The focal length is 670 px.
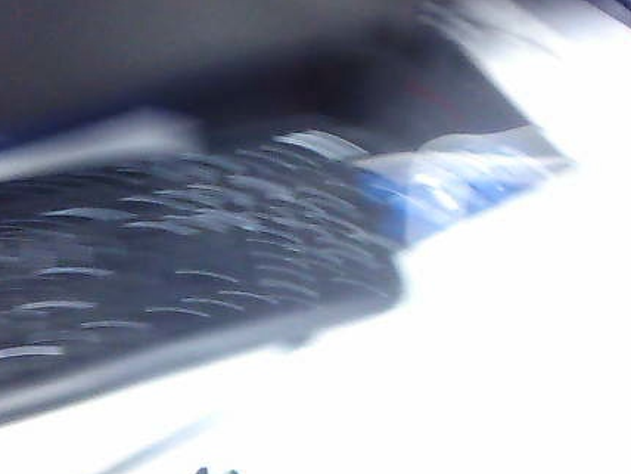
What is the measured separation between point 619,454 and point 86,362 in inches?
10.94

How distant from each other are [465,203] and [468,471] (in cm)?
18.1

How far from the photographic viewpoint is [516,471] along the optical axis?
348mm

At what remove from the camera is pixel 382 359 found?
37.8 cm

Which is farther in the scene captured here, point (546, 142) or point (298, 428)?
point (546, 142)

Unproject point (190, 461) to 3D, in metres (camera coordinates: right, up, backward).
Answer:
(-0.061, -0.110, -0.331)

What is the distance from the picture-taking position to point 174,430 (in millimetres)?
339

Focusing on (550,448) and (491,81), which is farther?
(491,81)

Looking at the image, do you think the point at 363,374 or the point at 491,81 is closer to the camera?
the point at 363,374

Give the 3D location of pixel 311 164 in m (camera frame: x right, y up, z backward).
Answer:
(-0.002, 0.047, -0.430)

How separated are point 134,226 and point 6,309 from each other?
8.1 centimetres

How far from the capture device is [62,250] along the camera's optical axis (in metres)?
0.37

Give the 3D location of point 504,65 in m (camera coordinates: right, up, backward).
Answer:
(0.160, 0.145, -0.570)

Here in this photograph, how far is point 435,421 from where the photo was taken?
359mm

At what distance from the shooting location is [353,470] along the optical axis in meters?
0.34

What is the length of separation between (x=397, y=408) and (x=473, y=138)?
22.3 cm

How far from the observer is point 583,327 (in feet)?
1.34

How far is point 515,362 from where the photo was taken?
1.269 feet

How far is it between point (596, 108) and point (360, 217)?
0.846 feet

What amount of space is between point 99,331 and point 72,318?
0.02m

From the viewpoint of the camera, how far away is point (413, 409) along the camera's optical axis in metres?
0.36
